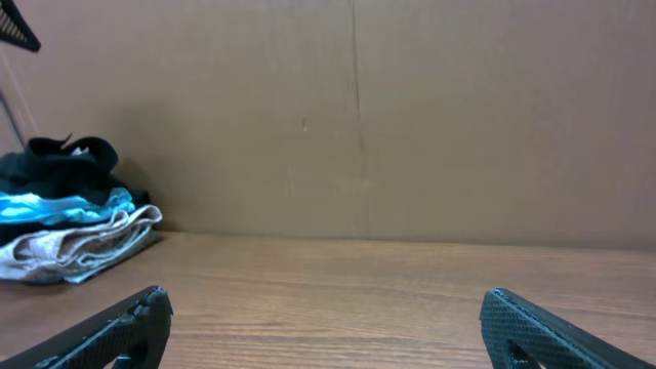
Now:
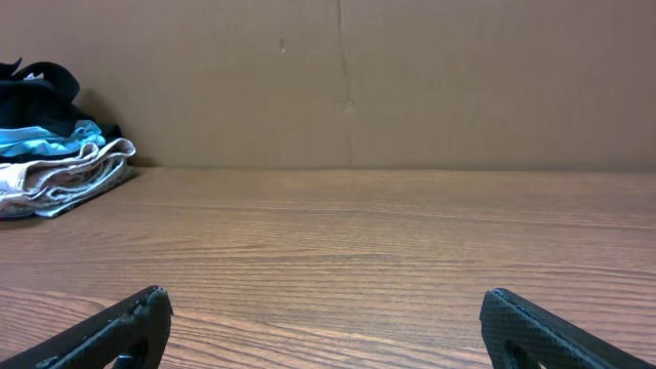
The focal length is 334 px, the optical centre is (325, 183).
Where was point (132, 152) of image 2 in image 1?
[159, 218]
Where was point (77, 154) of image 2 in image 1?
[108, 221]
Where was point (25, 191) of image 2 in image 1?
[58, 258]
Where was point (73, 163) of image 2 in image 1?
[104, 231]
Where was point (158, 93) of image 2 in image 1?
[187, 164]
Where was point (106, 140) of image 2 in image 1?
[135, 207]
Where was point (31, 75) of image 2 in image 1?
[78, 149]
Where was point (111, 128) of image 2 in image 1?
[141, 195]
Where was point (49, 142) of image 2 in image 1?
[85, 211]
